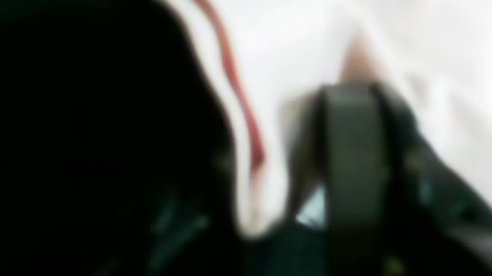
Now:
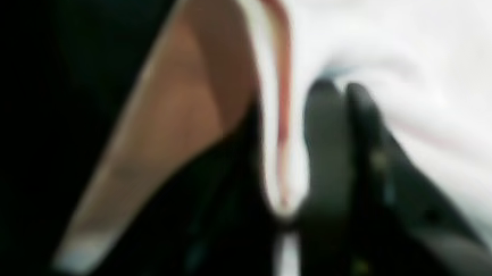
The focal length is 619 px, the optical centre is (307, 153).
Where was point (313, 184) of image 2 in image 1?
moved
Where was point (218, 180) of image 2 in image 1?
on the gripper
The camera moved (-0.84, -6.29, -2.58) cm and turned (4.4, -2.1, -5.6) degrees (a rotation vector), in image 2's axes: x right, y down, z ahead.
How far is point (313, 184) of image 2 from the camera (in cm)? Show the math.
In image 1: it moved, so can't triangulate
Depth ≈ 10.0 cm
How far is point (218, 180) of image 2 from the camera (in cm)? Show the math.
In image 1: it moves with the camera, so can't triangulate
Depth ≈ 9.0 cm
